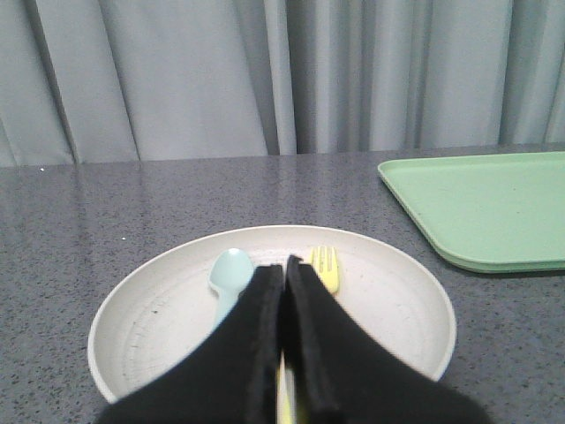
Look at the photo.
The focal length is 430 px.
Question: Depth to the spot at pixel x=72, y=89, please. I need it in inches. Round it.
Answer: 23 inches

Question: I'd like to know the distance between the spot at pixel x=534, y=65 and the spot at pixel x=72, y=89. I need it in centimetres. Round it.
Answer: 64 centimetres

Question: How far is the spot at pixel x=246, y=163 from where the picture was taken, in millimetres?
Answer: 616 millimetres

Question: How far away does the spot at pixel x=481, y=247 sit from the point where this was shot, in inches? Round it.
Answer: 14 inches

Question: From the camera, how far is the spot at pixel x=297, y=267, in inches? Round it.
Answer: 5 inches

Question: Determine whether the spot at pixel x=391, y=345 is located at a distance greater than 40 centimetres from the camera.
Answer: Nope

